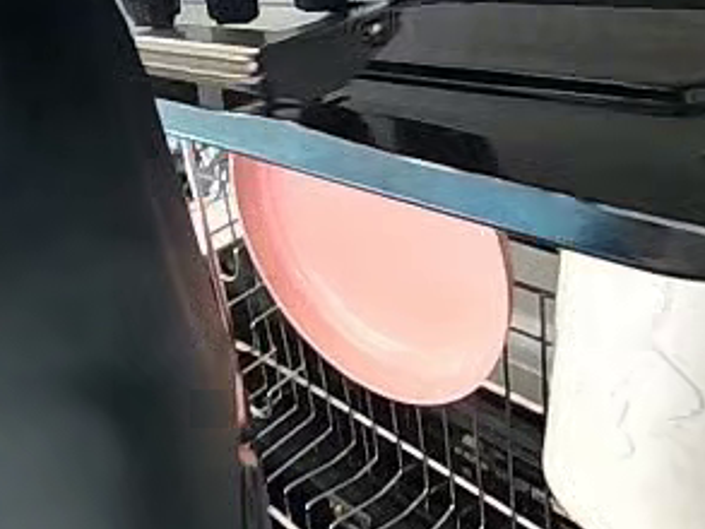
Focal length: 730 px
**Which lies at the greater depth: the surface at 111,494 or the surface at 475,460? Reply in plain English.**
That's the surface at 475,460.

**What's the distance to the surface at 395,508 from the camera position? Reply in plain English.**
It's roughly 18.6 in from the lens.

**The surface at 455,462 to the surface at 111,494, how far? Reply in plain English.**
16.9 in

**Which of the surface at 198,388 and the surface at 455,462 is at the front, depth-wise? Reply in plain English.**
Closer: the surface at 198,388

